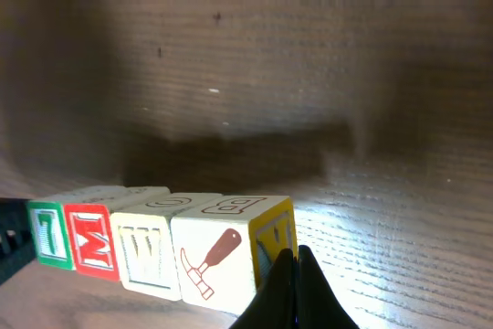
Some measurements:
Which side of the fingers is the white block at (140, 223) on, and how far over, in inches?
Left: 1.8 in.

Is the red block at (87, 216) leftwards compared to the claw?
Yep.

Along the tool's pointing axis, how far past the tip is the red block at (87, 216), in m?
0.020 m.

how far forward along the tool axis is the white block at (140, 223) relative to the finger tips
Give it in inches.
0.2 in.

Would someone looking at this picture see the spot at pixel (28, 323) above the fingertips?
Nope.

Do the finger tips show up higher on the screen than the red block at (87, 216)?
Nope.

